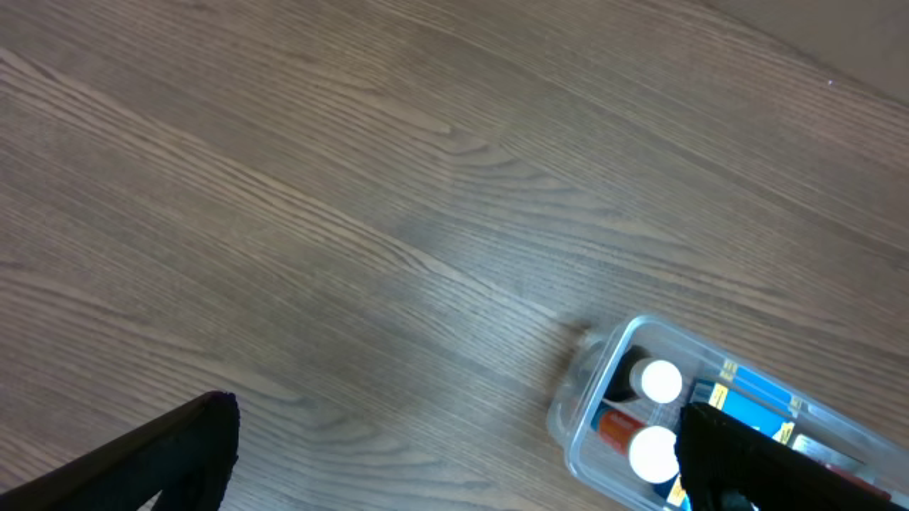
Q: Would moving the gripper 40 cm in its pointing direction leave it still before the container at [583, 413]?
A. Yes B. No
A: B
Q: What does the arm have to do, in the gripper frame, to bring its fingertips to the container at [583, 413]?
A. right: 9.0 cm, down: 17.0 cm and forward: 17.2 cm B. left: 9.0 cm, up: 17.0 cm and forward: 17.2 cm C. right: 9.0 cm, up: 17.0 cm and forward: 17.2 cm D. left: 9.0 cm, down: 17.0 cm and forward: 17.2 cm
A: A
